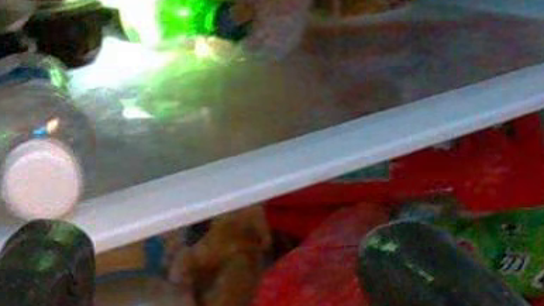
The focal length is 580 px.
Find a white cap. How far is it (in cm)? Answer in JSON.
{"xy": [40, 174], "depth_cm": 21.4}
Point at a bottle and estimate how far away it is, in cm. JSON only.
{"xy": [34, 136], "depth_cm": 23.0}
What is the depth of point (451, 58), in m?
0.37
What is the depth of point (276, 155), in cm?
26.7
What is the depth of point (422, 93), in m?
0.33
